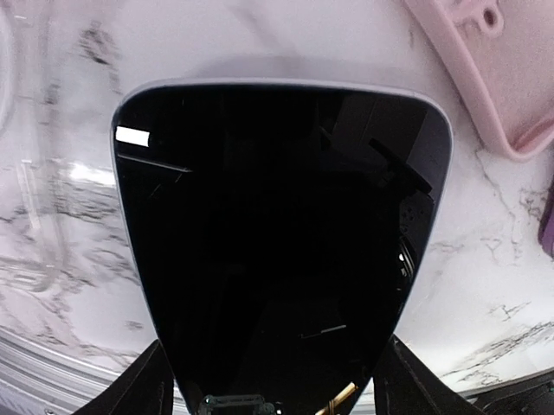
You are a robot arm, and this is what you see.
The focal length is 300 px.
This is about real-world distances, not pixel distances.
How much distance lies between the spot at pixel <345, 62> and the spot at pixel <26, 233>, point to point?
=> 11.6 cm.
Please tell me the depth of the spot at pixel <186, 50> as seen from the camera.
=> 6.5 cm.
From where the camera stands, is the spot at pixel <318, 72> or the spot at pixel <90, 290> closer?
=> The spot at pixel <318, 72>.
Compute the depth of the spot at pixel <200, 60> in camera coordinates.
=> 6.6 cm.
